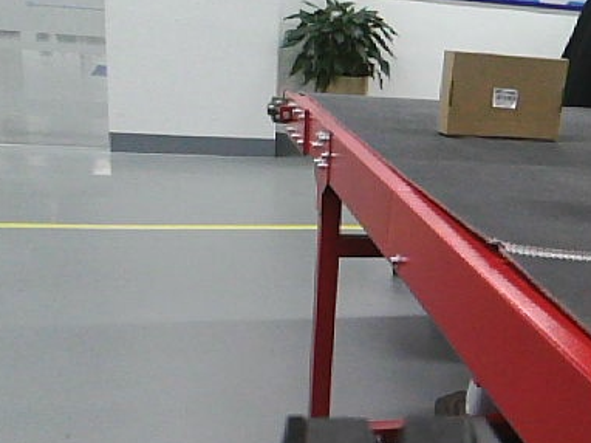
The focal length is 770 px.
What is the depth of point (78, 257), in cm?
277.0
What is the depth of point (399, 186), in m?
0.94
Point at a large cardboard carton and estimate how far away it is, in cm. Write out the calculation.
Location: (494, 95)
Edges: (441, 92), (563, 101)
Span in the image = √((563 − 441)² + (101 − 92)²) = 122 px
Real span ≈ 18.0 cm
Distance = focal length × real span / span in the image = 770 × 18.0 / 122 = 113.6 cm
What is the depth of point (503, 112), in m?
1.08
